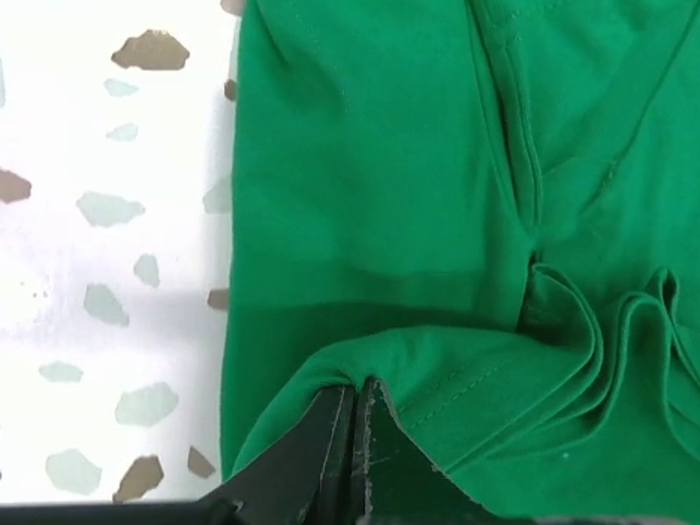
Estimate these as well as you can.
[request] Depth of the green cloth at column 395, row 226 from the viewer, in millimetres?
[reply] 181 mm
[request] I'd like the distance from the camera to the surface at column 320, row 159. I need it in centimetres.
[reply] 17.1 cm
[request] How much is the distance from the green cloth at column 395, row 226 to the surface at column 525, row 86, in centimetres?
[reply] 5.8 cm
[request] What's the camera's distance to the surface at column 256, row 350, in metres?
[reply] 0.182 m
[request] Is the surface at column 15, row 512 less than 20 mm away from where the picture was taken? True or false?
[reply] False
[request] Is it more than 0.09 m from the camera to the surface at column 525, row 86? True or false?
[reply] True
